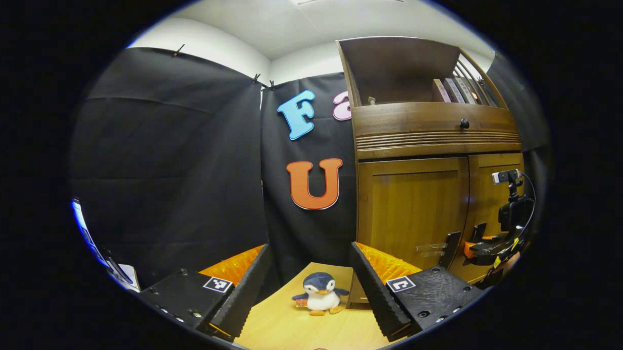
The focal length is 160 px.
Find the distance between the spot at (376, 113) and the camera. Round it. 30 cm.
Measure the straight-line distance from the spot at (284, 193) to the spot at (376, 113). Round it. 68 cm.
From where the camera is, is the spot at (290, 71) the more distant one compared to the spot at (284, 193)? Yes.
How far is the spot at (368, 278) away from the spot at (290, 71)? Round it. 164 cm.
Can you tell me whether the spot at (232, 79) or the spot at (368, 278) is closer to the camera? The spot at (368, 278).
